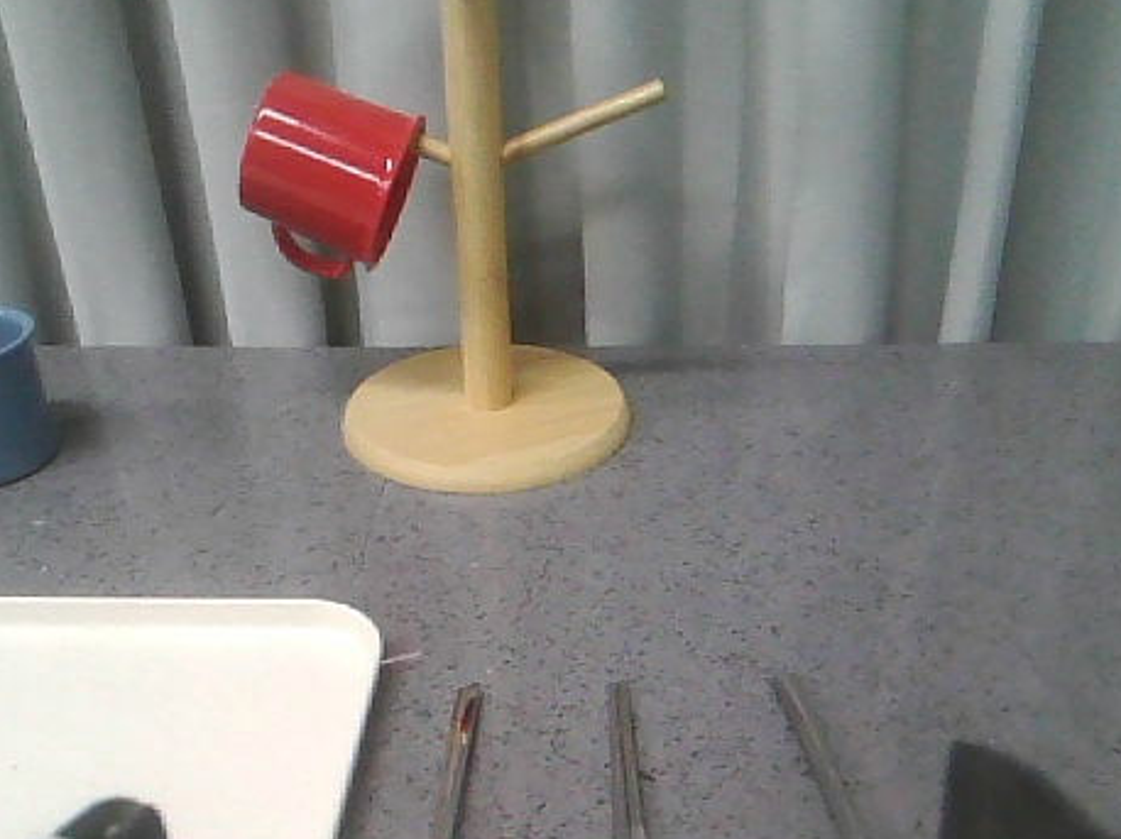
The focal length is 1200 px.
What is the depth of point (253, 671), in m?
0.465
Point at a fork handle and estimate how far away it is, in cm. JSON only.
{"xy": [466, 708], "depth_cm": 44.6}
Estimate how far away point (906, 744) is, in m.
0.425
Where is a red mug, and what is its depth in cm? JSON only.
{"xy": [331, 157], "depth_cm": 54.7}
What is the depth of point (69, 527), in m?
0.558
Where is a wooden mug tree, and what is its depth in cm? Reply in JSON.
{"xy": [488, 414], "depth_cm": 61.9}
